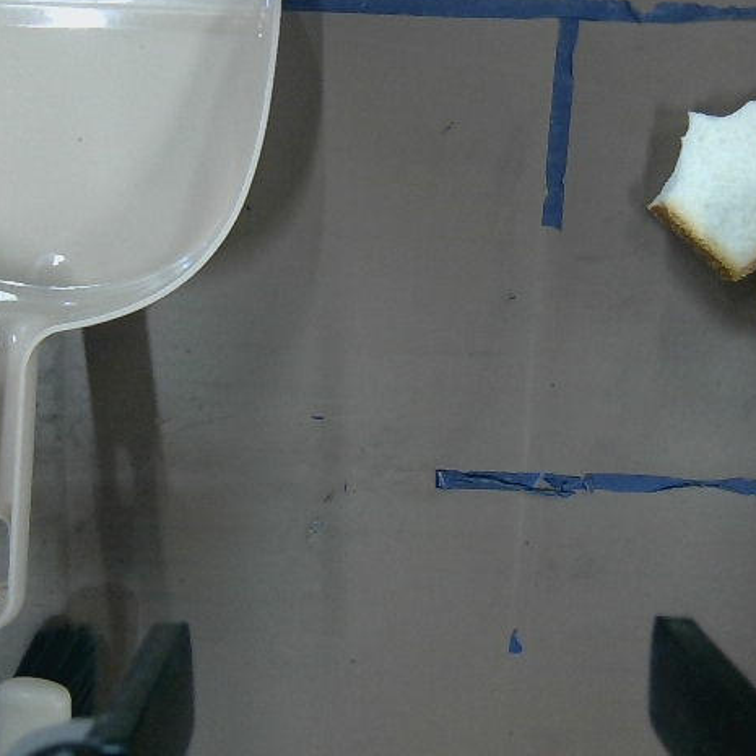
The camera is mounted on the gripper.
To get the tool pointing straight at the cream dustpan at pixel 49,139, which way do I go and by how much?
a. 16.7 centimetres to the left and 15.1 centimetres down
b. 16.7 centimetres to the right and 15.1 centimetres down
c. 16.7 centimetres to the right and 15.1 centimetres up
d. 16.7 centimetres to the left and 15.1 centimetres up
d
In gripper-forward terms, how far away is the cream dustpan at pixel 49,139 from the tips?
a. 22.7 centimetres
b. 13.2 centimetres
a
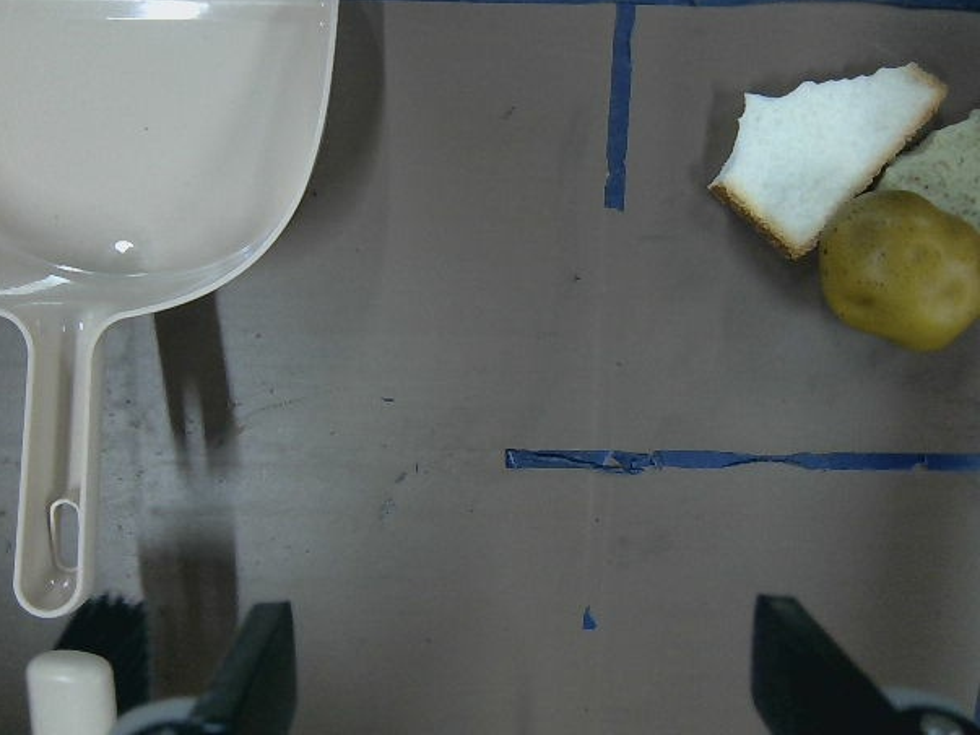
To get the tool pointing straight at the bread slice at pixel 811,145, which way do I go and by how much?
a. 16.0 centimetres to the left and 13.7 centimetres down
b. 16.0 centimetres to the left and 13.7 centimetres up
c. 16.0 centimetres to the right and 13.7 centimetres up
d. 16.0 centimetres to the right and 13.7 centimetres down
c
In gripper-forward terms, how far away is the cream dustpan at pixel 132,104 from the tips?
a. 45.3 centimetres
b. 32.3 centimetres
c. 23.0 centimetres
c
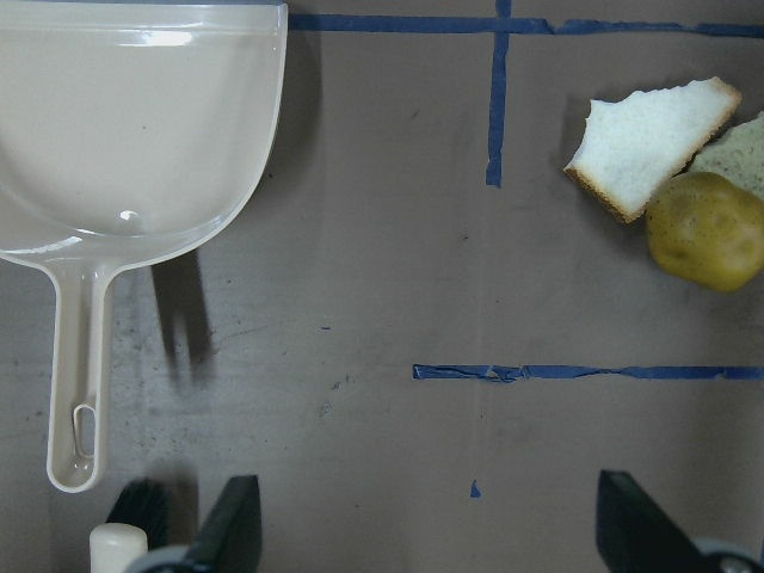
To get the tool pointing straight at the bread slice at pixel 642,137, which way do I go and by how much?
a. 16.0 centimetres to the right and 13.8 centimetres up
b. 16.0 centimetres to the left and 13.8 centimetres up
c. 16.0 centimetres to the right and 13.8 centimetres down
d. 16.0 centimetres to the left and 13.8 centimetres down
a
In gripper-forward terms, how far away is the bread slice at pixel 642,137 from the tips?
a. 21.9 centimetres
b. 38.6 centimetres
c. 119.7 centimetres
d. 68.0 centimetres
a
